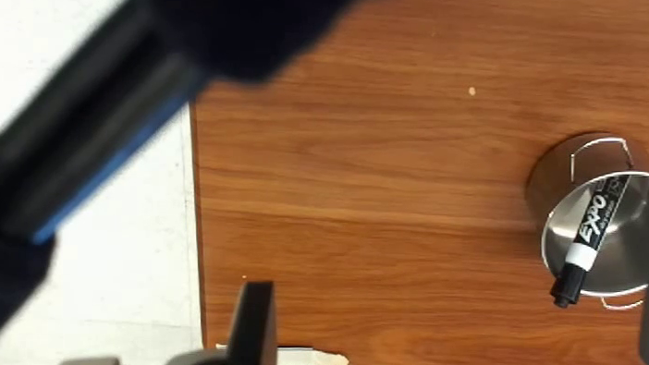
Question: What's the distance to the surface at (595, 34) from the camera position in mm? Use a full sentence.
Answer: The z-distance from the camera to the surface at (595, 34) is 444 millimetres.

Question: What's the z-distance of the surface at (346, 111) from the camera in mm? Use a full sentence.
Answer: The distance between the lens and the surface at (346, 111) is 480 millimetres.

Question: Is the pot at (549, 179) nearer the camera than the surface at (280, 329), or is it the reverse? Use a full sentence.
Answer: Between the pot at (549, 179) and the surface at (280, 329), the lens is nearest to the pot at (549, 179).

